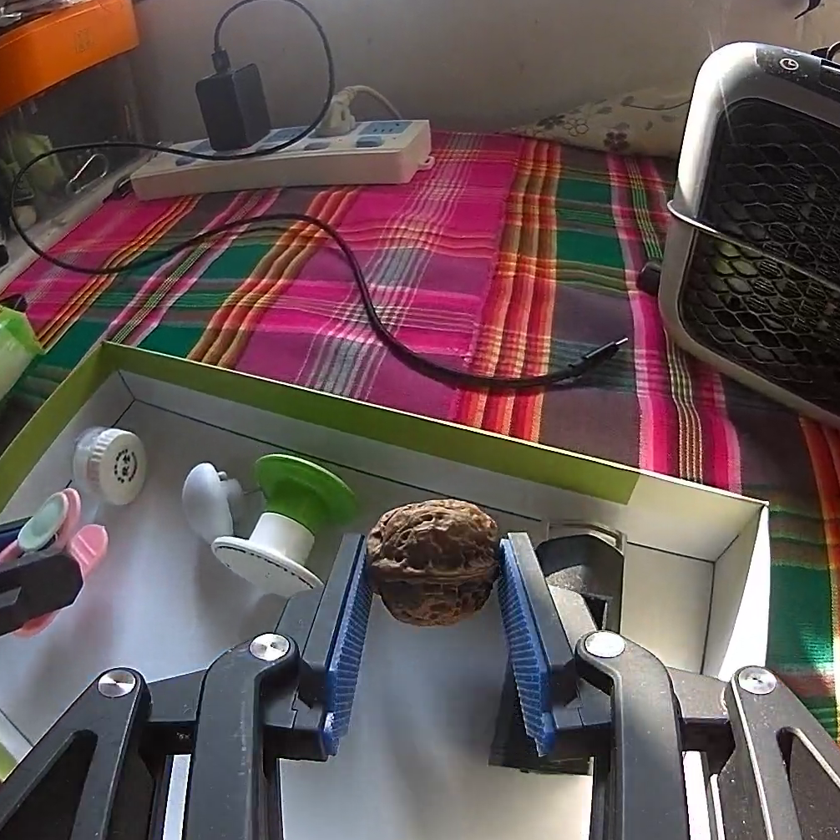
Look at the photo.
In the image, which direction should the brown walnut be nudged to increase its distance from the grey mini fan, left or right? left
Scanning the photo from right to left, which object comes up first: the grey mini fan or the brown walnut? the grey mini fan
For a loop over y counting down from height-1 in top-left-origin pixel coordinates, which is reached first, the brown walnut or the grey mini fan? the brown walnut
